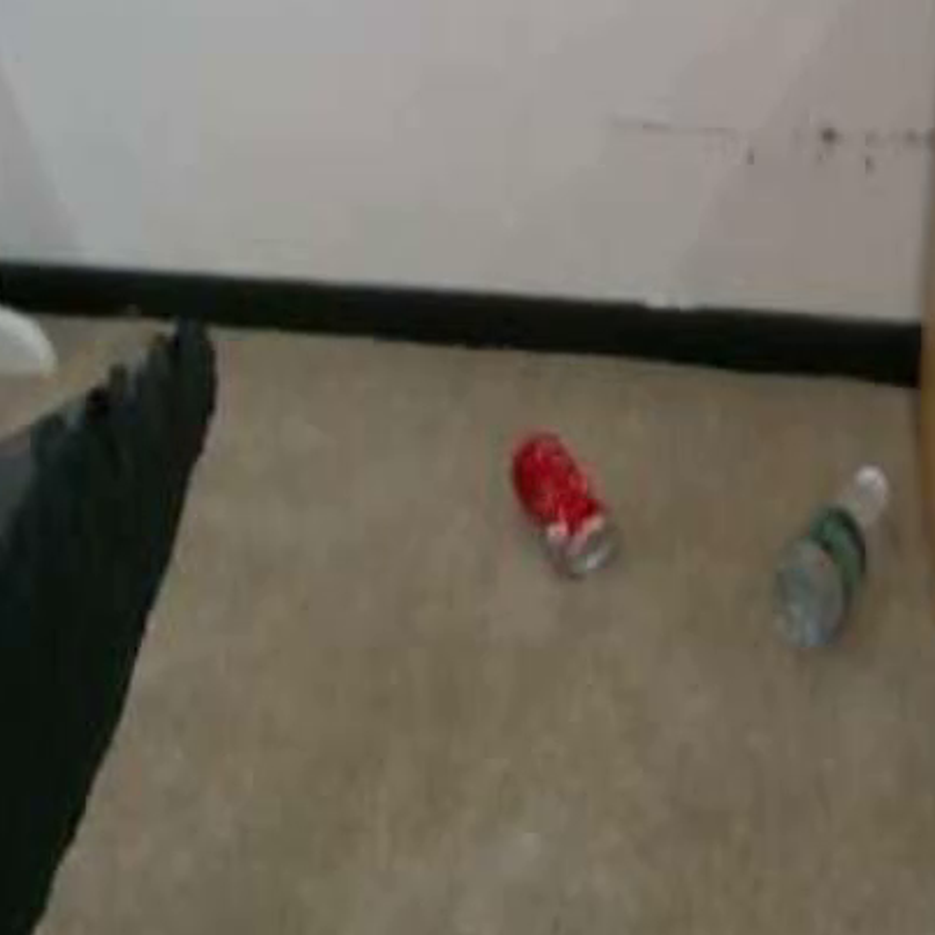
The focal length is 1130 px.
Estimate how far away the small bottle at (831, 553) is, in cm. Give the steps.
Actual span ≈ 16.9 cm
Edges: (794, 641), (870, 464)
Apparent span = √((870 - 794)² + (641 - 464)²) = 193 px
Depth = focal length × actual span / apparent span = 1130 × 16.9 / 193 = 98.9 cm
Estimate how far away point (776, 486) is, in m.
1.067
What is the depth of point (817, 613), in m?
0.902
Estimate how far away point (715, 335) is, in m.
1.213
